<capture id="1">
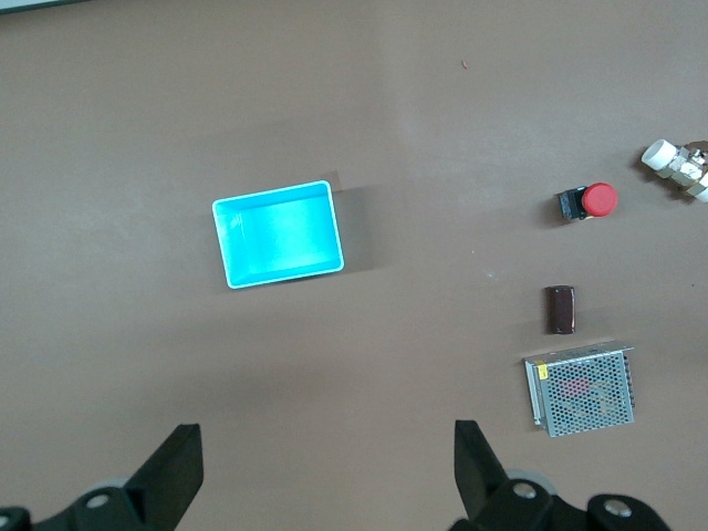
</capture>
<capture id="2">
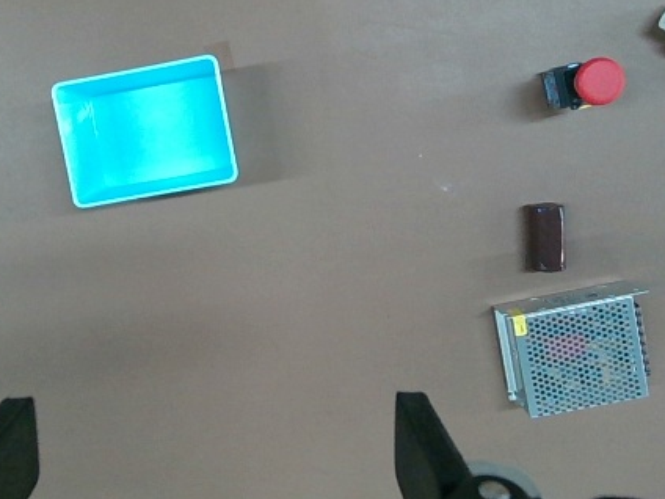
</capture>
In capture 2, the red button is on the right.
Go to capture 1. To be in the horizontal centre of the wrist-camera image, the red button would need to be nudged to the left.
